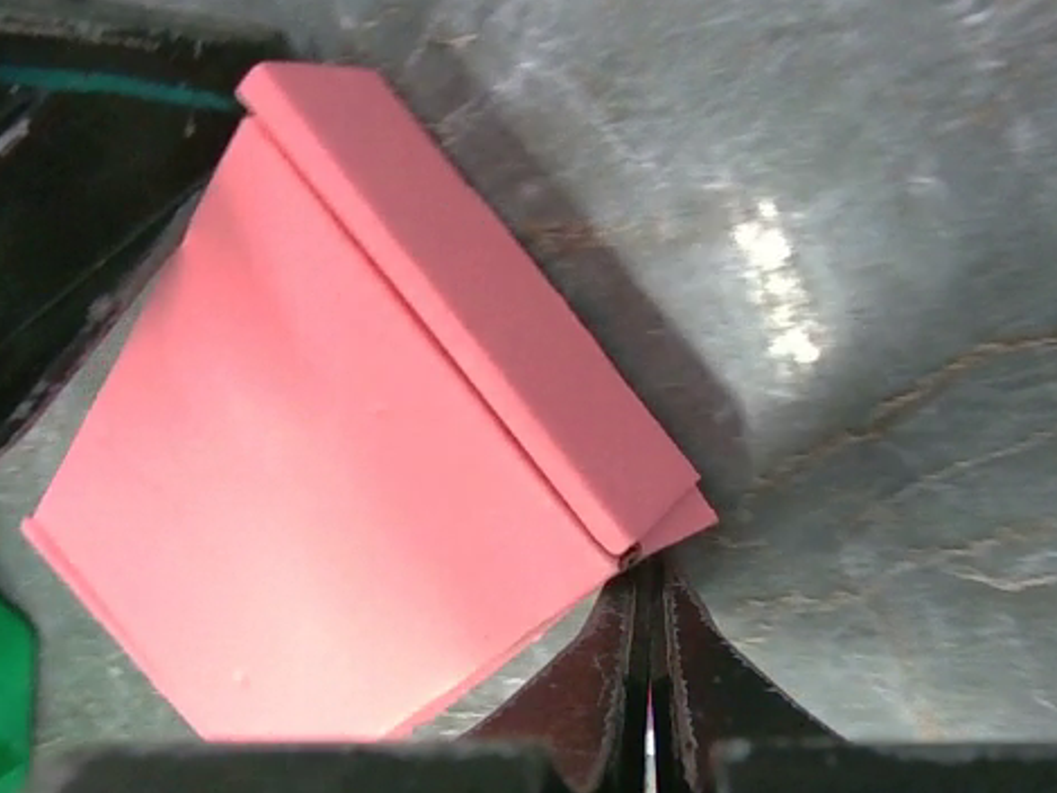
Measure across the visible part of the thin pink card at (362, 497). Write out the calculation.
Actual size: about 8.0 cm
Edge pixels: (169, 265), (500, 663)
Size in the image = sqrt((500 - 169)^2 + (663 - 265)^2) = 518 px
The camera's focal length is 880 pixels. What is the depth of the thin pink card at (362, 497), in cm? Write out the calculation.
Depth = focal length * actual size / size in the image = 880 * 8.0 / 518 = 13.6 cm
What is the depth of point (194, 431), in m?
0.15
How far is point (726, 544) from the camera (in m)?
0.14
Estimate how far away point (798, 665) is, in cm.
14.8
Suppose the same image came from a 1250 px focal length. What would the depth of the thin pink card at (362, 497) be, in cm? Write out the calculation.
Depth = focal length * actual size / size in the image = 1250 * 8.0 / 518 = 19.3 cm
